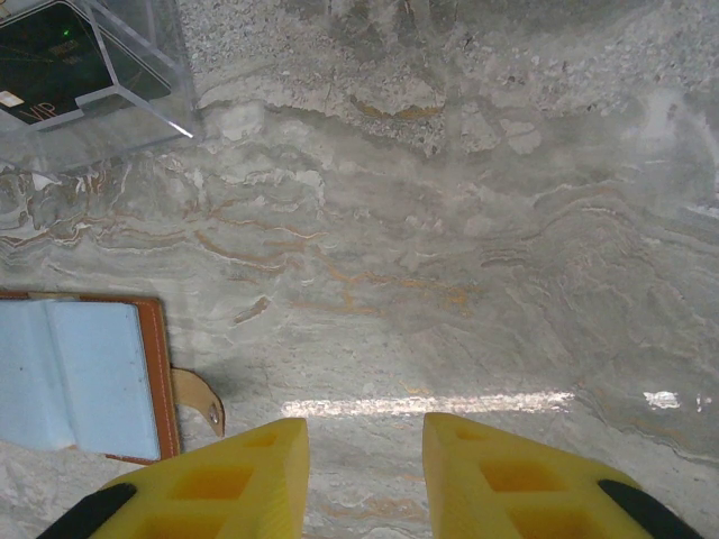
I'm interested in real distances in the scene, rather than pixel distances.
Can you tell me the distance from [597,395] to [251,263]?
167 mm

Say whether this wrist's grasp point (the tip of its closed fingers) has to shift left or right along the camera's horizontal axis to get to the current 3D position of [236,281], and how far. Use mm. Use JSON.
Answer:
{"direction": "left", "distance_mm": 64}

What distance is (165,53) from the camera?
0.676 feet

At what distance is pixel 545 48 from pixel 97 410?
0.966 ft

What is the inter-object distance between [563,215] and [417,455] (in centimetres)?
12.9

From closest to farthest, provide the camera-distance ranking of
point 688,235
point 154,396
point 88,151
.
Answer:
point 688,235, point 88,151, point 154,396

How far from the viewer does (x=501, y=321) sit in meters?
0.186

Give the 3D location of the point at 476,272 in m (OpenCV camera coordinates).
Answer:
(0.049, 0.001, 0.186)

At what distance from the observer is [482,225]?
0.594 feet

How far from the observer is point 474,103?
17.3cm

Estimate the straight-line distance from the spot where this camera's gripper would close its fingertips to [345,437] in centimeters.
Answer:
13.8

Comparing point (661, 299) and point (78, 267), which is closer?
point (661, 299)

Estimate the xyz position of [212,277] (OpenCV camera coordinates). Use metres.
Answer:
(-0.077, 0.004, 0.227)

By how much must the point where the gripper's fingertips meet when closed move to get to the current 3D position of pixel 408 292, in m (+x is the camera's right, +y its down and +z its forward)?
(0.020, -0.025, 0.103)

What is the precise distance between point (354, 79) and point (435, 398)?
146 mm

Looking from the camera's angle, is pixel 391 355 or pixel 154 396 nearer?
pixel 391 355

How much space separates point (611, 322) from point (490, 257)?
0.054 meters

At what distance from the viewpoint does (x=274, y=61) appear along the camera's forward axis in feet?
0.638

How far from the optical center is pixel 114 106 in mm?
198

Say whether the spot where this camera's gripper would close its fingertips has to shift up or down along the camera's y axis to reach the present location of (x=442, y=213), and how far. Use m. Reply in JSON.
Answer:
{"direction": "up", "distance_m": 0.059}

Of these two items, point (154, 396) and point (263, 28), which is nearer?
point (263, 28)

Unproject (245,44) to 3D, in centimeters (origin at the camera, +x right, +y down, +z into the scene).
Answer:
(-5.2, -10.2, 19.7)

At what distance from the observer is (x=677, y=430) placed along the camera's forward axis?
173 mm

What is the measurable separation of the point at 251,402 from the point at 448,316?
118 mm

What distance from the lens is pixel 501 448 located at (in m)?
0.073

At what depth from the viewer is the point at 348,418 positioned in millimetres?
219

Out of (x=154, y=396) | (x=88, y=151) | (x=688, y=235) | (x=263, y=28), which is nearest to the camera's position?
(x=688, y=235)
